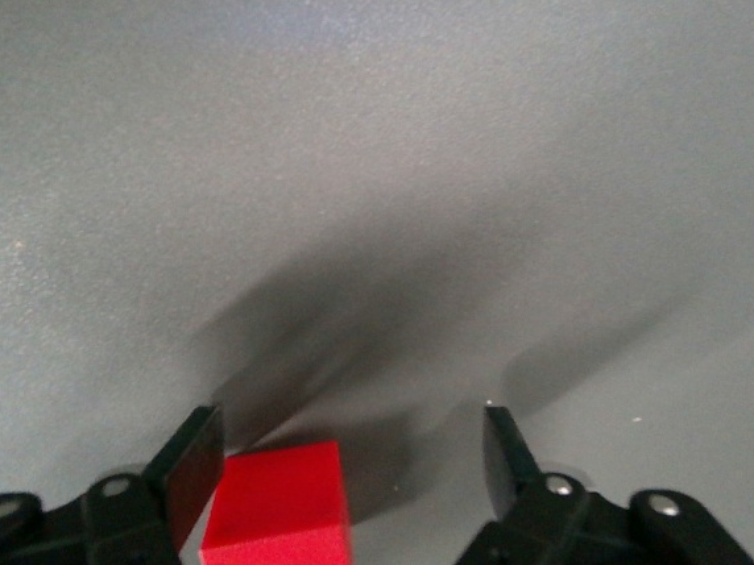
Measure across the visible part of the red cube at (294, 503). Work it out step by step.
Physical size ≈ 3.5 cm
Opposite edges: (214, 503), (346, 503)
Apparent size = 346 - 214 = 132 px
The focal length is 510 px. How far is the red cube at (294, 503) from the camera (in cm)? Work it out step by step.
Distance from the camera = focal length × physical size / apparent size = 510 × 3.5 / 132 = 13.5 cm
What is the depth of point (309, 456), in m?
0.15
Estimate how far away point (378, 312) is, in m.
0.15
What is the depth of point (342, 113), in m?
0.14
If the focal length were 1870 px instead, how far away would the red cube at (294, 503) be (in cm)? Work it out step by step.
Distance from the camera = focal length × physical size / apparent size = 1870 × 3.5 / 132 = 49.6 cm
